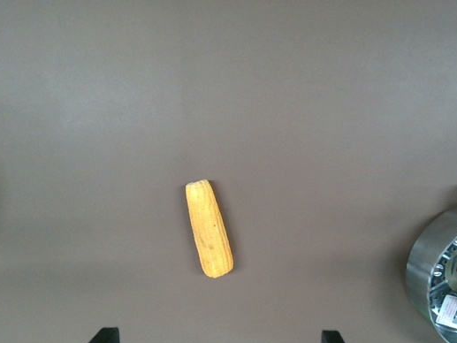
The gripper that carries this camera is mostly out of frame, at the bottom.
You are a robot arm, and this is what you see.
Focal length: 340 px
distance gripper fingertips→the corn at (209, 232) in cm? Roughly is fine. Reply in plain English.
My estimate: 36 cm.
